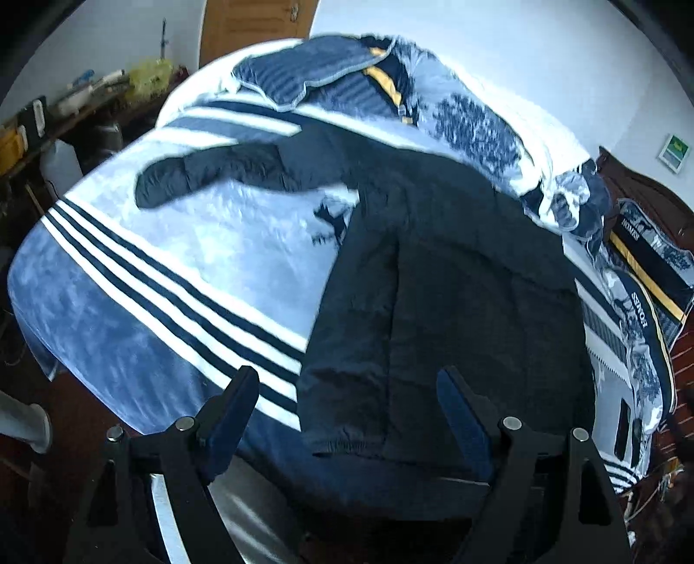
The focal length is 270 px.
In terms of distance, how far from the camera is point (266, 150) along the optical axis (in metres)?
0.398

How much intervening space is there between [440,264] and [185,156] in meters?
0.430

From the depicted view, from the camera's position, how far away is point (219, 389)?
0.734 ft

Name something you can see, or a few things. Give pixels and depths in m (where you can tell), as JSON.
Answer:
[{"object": "large dark puffy jacket", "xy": [456, 295], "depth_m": 0.308}, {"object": "cluttered shelf", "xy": [52, 116]}, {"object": "bunched duvet", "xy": [472, 121], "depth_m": 0.647}]

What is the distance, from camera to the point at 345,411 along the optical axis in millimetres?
209

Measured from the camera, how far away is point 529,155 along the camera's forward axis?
0.633 m

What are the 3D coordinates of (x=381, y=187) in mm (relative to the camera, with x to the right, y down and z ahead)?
(56, -178, 396)

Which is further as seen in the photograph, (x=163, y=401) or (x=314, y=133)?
(x=314, y=133)

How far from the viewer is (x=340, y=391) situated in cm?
22.2

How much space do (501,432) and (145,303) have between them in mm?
329

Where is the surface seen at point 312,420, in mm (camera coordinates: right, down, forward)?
(-27, 99, 201)

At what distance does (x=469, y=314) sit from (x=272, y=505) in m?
0.293

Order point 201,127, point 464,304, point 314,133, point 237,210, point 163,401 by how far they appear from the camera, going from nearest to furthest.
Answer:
point 163,401 → point 464,304 → point 237,210 → point 314,133 → point 201,127

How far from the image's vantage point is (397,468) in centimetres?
22.5

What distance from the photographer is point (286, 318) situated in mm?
280

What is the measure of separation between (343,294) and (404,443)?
15.8cm

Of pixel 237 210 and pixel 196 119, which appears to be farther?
pixel 196 119

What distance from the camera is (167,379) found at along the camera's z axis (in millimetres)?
210
